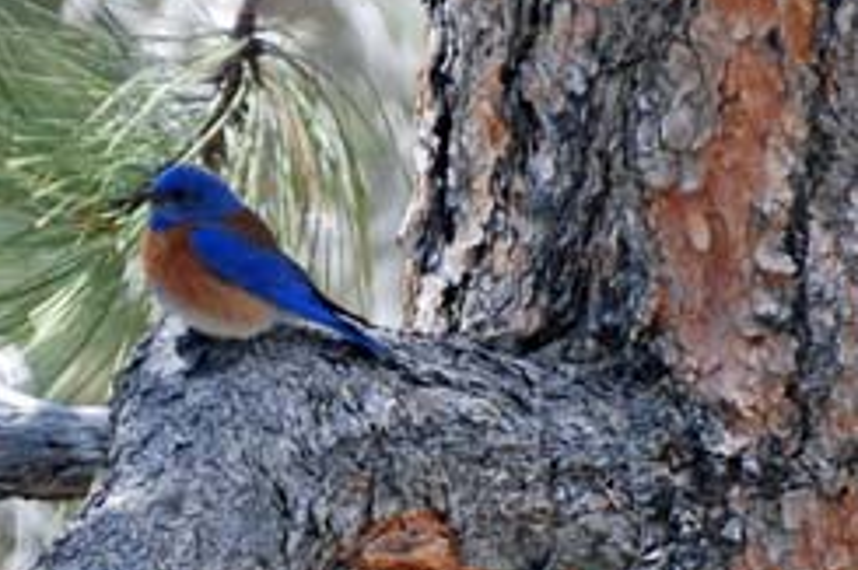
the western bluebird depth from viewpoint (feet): 8
